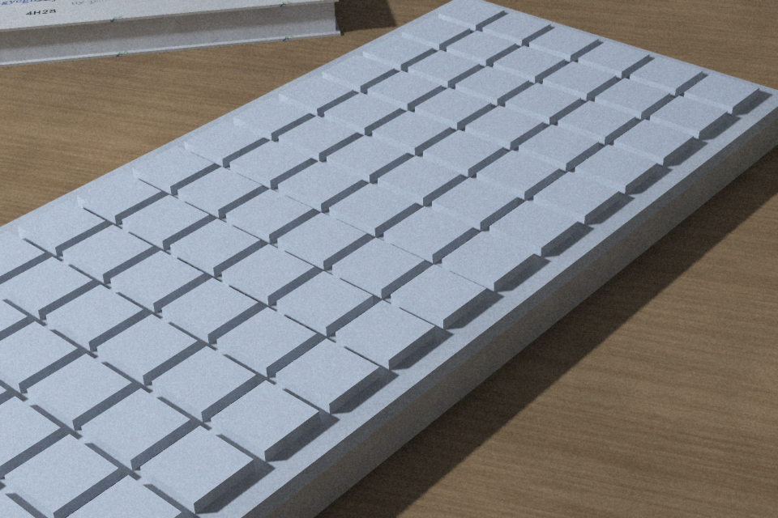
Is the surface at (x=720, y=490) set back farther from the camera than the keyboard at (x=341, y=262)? No
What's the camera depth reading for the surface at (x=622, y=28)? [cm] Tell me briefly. That's 46.6 cm.
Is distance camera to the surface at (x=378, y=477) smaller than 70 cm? Yes
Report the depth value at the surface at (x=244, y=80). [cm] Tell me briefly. I'd say 44.0 cm.
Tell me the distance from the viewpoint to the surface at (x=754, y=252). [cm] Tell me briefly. Roughly 34.5 cm from the viewpoint.
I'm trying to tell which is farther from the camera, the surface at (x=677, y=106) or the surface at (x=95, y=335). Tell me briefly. My answer is the surface at (x=677, y=106).
